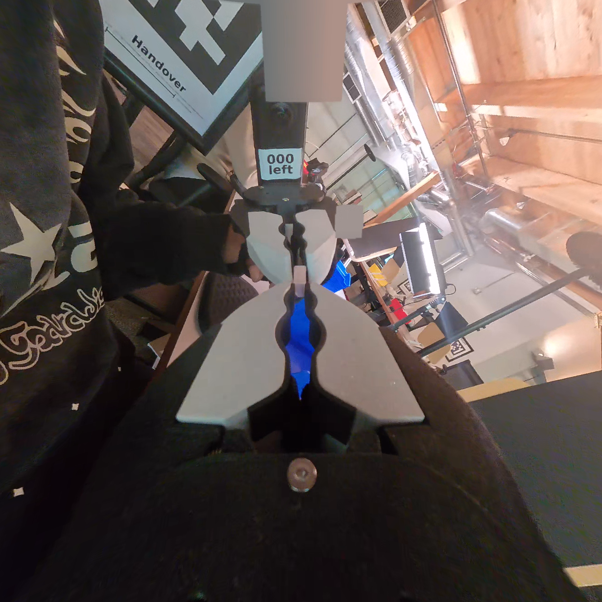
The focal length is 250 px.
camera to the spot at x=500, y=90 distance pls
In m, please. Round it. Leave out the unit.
3.3
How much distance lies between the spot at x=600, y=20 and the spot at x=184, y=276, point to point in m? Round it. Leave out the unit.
4.0
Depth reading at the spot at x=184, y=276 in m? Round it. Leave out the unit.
0.3
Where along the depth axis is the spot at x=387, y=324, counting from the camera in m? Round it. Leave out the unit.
2.6
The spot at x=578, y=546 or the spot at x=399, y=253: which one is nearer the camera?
spot at x=578, y=546
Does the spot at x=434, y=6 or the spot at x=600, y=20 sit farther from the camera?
spot at x=434, y=6
